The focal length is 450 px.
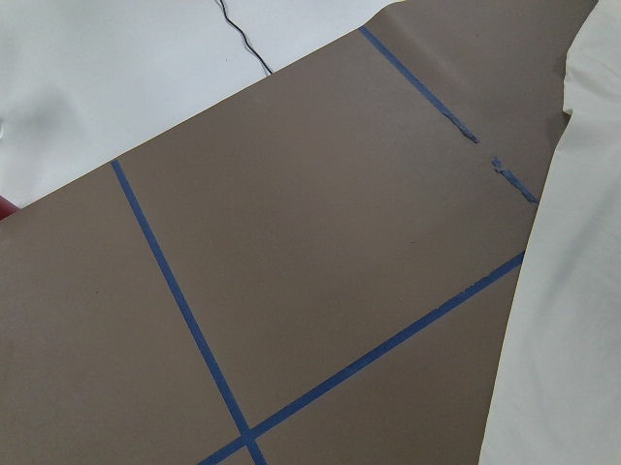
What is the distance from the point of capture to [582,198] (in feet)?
1.679

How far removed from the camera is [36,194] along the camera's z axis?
718 mm

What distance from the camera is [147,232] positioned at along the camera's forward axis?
557 mm

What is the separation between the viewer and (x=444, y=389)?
0.444 meters

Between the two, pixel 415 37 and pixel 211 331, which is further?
pixel 415 37

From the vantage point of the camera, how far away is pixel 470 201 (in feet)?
1.727

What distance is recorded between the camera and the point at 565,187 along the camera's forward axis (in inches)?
20.49

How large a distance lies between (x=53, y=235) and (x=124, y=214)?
9.3 cm

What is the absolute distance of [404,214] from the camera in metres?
0.529

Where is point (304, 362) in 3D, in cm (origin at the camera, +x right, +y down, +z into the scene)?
(-0.7, 13.3, 47.0)

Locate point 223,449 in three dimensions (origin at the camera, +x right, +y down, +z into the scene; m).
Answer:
(-0.086, 0.212, 0.443)

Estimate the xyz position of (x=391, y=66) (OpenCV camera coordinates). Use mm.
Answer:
(111, -234, 624)

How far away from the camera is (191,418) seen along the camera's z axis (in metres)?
0.459

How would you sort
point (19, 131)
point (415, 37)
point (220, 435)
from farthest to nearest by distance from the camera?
point (19, 131), point (415, 37), point (220, 435)

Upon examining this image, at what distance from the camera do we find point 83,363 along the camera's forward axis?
496 millimetres

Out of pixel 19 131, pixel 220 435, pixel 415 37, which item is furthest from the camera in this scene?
pixel 19 131

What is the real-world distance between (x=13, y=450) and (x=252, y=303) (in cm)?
28.8

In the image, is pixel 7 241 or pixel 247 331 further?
pixel 7 241

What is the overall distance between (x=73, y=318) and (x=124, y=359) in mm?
86

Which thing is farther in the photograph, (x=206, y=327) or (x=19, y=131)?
(x=19, y=131)

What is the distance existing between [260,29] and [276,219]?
1.525ft

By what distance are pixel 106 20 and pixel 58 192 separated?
47.4 cm

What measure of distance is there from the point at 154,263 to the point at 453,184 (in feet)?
1.208
